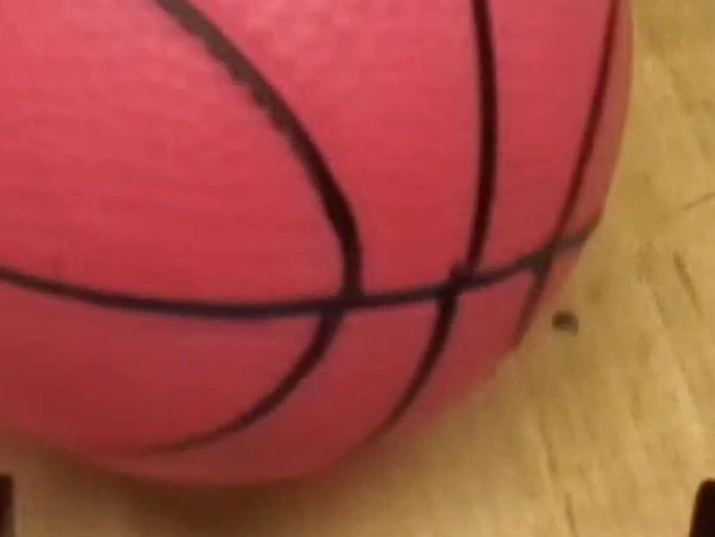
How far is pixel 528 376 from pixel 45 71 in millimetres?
123

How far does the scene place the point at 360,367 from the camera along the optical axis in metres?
0.170

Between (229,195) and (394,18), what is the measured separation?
0.028 m

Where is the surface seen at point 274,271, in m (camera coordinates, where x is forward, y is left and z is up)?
(0.159, 0.011, 0.000)

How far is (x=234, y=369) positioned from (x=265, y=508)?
0.221 ft

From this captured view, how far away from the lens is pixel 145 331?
6.32 inches

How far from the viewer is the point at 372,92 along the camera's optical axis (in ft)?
0.505

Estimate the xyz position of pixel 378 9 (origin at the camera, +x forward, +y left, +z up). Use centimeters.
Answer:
(15.2, -0.2, 3.0)

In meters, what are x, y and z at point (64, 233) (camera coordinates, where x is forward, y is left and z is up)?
(0.154, 0.036, 0.005)

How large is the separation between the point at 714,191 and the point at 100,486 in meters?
0.131

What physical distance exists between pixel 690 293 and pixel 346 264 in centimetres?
11.0

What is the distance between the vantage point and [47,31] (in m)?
0.147

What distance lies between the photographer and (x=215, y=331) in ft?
0.529

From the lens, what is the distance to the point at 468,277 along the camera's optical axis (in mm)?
170

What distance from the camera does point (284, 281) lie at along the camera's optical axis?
0.523 feet

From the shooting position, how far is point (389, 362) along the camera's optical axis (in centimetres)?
17.2

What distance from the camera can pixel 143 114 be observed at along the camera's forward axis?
149mm

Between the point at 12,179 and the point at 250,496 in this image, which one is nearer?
the point at 12,179

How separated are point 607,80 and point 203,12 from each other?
0.059m
